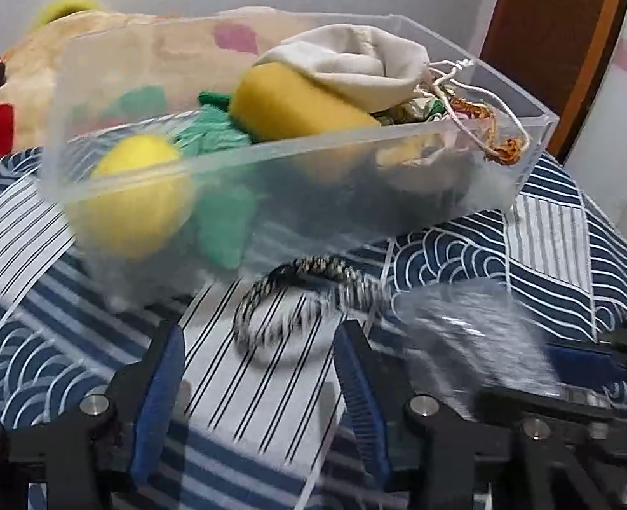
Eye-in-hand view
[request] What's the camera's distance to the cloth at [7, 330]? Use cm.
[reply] around 13.2 centimetres
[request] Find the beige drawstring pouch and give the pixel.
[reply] [356, 66]
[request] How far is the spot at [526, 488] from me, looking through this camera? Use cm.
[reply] around 5.7 centimetres
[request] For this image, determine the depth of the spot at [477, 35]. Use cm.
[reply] around 195.1 centimetres
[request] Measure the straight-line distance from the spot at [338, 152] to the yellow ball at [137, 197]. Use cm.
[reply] around 7.0 centimetres
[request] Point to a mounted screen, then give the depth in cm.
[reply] not in view
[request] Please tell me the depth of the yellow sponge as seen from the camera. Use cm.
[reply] around 16.3 centimetres
